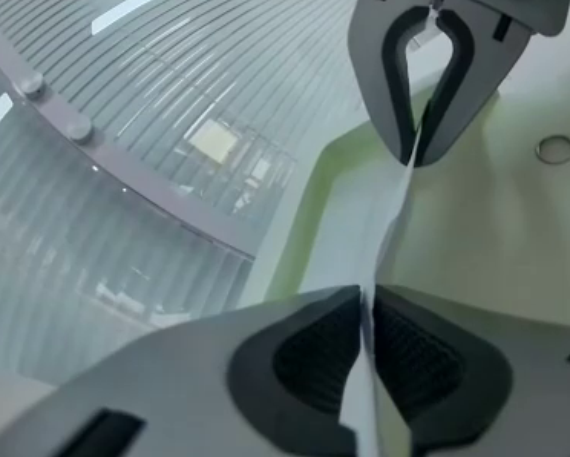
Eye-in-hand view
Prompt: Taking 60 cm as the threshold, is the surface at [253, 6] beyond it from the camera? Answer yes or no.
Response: no

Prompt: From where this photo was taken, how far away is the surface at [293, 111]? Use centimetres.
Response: ~35.7 cm

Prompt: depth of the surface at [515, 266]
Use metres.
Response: ~0.083 m

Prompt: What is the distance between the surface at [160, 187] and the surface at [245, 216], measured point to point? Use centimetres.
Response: ~10.6 cm

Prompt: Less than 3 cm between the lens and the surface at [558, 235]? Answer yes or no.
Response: no

